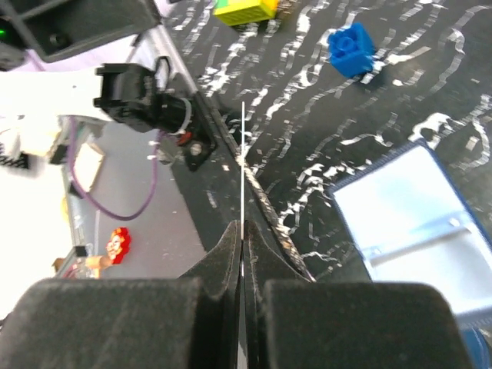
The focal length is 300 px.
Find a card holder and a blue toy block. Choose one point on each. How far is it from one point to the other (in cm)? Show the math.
Card holder: at (416, 232), depth ≈ 26.3 cm
Blue toy block: at (350, 44), depth ≈ 29.8 cm
Gap across the image ≈ 18.8 cm
Depth gap = 29.8 − 26.3 = 3.5 cm
Distance = √(gap across the image² + depth gap²) = √(18.8² + 3.5²) = 19.1 cm
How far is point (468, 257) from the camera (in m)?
0.237
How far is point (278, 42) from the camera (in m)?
0.412
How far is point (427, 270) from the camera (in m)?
0.253
